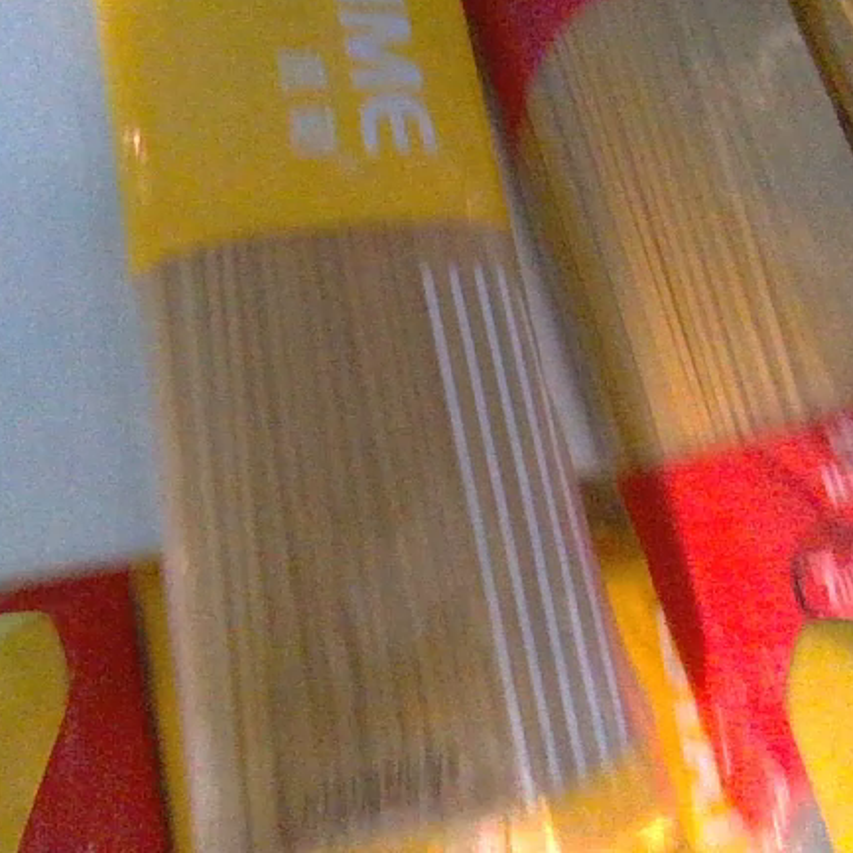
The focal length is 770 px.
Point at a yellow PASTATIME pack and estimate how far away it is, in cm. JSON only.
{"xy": [296, 89], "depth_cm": 15.3}
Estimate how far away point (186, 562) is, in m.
0.134
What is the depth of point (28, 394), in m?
0.152
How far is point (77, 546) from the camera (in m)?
0.148
